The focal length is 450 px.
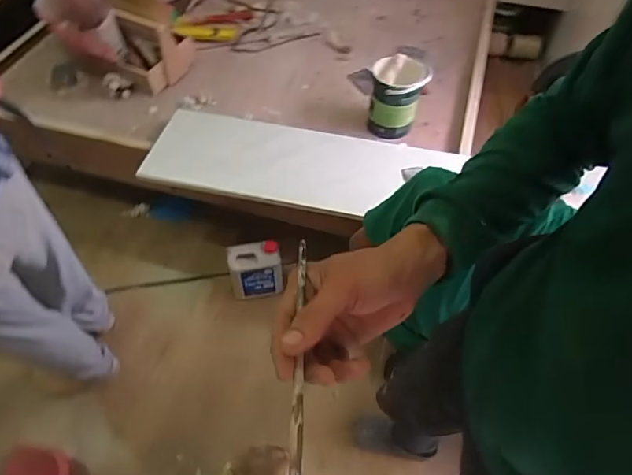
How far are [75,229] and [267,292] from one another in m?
0.711

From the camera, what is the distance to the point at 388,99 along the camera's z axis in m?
1.528

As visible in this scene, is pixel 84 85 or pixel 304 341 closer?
pixel 304 341

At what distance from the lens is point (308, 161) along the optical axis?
1.483 meters

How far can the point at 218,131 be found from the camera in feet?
4.949

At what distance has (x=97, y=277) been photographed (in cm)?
158.6

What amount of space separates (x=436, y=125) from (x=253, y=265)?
2.827 feet

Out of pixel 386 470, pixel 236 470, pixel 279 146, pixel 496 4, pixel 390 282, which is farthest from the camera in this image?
pixel 496 4

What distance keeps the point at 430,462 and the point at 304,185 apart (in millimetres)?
912

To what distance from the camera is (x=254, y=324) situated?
5.531 ft

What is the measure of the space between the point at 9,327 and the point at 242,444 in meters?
0.708

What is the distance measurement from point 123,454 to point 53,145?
1.108m

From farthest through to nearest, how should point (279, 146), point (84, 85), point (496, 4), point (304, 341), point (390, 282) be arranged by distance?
1. point (496, 4)
2. point (84, 85)
3. point (279, 146)
4. point (390, 282)
5. point (304, 341)

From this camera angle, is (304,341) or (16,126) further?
(16,126)

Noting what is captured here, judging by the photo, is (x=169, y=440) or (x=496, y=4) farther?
(x=496, y=4)

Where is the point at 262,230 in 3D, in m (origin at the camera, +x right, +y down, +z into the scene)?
(-0.223, -0.025, 1.856)

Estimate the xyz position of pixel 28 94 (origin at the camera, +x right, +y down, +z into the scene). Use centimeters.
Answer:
(-115.2, -56.8, 182.9)

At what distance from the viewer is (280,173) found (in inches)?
56.99

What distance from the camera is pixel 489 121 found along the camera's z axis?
2.363m

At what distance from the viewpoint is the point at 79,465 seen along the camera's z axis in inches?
52.73

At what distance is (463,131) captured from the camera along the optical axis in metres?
1.684

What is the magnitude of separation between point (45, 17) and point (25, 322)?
1.311 metres

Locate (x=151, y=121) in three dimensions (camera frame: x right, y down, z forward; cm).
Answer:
(-63.7, -44.1, 176.2)
